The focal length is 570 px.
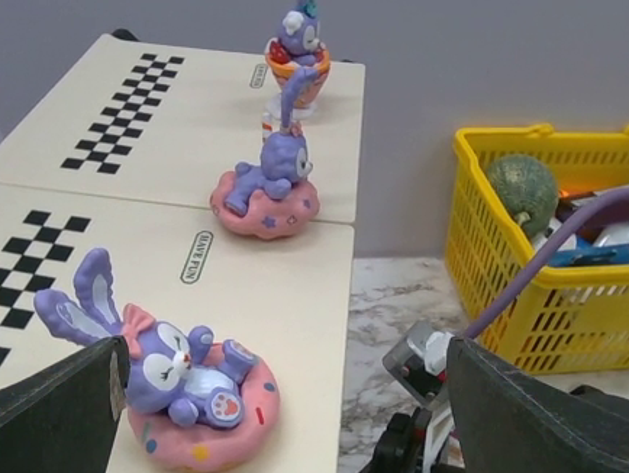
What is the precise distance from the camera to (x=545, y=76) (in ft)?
2.699

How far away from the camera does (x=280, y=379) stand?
0.259 m

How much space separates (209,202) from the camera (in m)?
0.364

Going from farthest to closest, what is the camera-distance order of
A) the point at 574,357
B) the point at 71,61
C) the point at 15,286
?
the point at 574,357
the point at 71,61
the point at 15,286

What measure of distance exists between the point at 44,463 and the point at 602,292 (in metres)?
0.692

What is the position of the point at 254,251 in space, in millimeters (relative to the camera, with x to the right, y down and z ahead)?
(-35, 9, 327)

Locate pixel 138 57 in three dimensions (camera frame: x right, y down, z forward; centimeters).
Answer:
(-15.6, -15.7, 51.1)

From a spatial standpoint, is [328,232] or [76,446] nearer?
[76,446]

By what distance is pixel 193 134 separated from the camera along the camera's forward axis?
1.407 feet

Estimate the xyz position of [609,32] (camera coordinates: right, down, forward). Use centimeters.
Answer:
(40.3, -27.7, 79.5)

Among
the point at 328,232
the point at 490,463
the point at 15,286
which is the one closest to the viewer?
the point at 490,463

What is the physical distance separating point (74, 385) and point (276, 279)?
0.649ft

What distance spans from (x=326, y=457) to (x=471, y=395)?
0.406 feet

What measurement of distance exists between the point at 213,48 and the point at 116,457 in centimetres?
60.2

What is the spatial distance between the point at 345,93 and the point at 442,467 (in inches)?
12.03

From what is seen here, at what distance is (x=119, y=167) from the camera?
387mm

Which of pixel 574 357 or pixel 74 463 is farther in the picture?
pixel 574 357

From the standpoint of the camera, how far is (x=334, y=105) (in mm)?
470

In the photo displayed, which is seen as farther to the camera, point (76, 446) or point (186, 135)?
point (186, 135)

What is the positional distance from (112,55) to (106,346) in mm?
434

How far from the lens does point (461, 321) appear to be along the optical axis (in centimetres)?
88.2

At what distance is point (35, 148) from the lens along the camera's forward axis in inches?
15.47

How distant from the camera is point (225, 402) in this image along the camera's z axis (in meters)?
0.217
